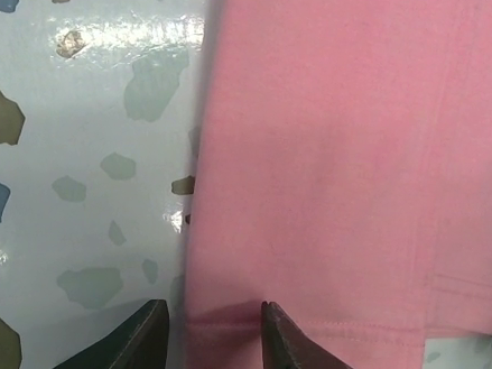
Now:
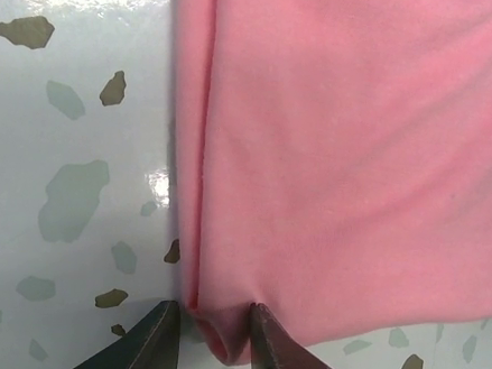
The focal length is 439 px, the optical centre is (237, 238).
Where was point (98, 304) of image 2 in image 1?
[174, 190]
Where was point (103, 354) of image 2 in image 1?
on the gripper
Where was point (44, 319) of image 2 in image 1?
[124, 199]
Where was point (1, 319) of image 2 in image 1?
[85, 194]
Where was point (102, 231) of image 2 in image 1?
[181, 114]
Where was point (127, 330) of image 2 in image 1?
on the gripper
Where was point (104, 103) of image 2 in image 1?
out of view
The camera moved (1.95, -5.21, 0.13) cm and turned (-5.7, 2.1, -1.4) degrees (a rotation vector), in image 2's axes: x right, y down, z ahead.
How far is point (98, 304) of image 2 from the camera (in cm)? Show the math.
In image 1: (174, 190)
Lens distortion: small
Corrected for the turn = (174, 190) rotated by (5.7, -2.1, 1.4) degrees = (158, 143)
Disparity in y = 143 - 304 = -161 px
Pixels from centre = 143 - 238 = -95 px
Depth = (focal length * move down - pixels from centre * move ahead) / disparity = (439 * (-5.21) - (-95) * 0.13) / (-161) = (-2287.19 - (-12.35)) / (-161) = -2274.84 / (-161) = 14.1 cm
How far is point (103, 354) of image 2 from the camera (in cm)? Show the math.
In image 1: it moves with the camera, so can't triangulate
Depth by eye: about 9.5 cm
